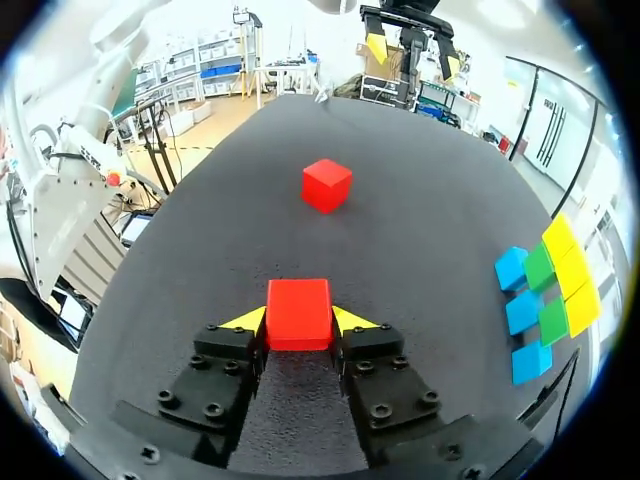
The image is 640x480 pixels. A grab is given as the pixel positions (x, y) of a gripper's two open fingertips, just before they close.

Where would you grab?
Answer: [[297, 217], [352, 176]]

